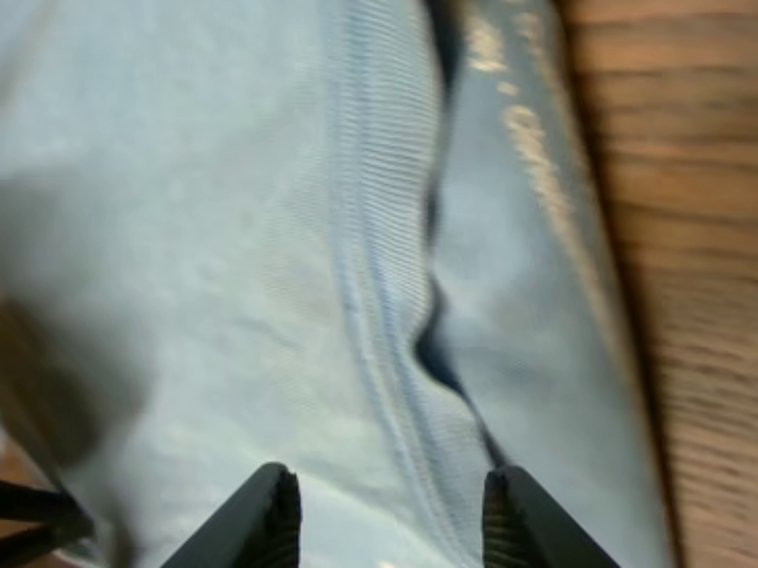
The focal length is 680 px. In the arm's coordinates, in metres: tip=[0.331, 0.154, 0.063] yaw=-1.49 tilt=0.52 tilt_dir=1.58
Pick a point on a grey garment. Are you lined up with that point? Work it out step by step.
Grey garment: at (230, 136)
Going straight down, the gripper lands at: (528, 325)
Gap right in the image ≈ -0.074 m
Gap up in the image ≈ 0.033 m
Image right, in the arm's axes = (cos(yaw), sin(yaw)) = (cos(-1.49), sin(-1.49)) = (0.081, -0.997)
Image up, in the arm's axes = (-sin(yaw), cos(yaw)) = (0.997, 0.081)
Move = gap right × image right + gap up × image up = -0.074 × (0.081, -0.997) + 0.033 × (0.997, 0.081) = (0.027, 0.076) m
Goal = tip + move = (0.331, 0.154) + (0.027, 0.076) = (0.358, 0.230) m
Length of the move = √(0.027² + 0.076²) = 0.081 m
Lined up (within 0.02 m)? 0.081 ≥ 0.02, so no
